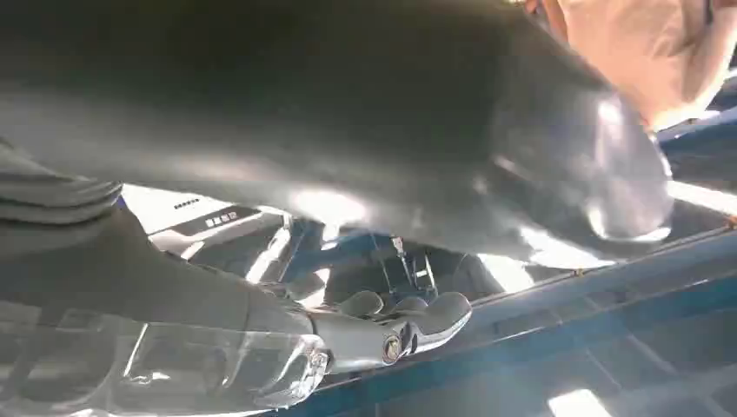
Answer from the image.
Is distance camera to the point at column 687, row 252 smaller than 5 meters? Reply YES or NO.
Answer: YES
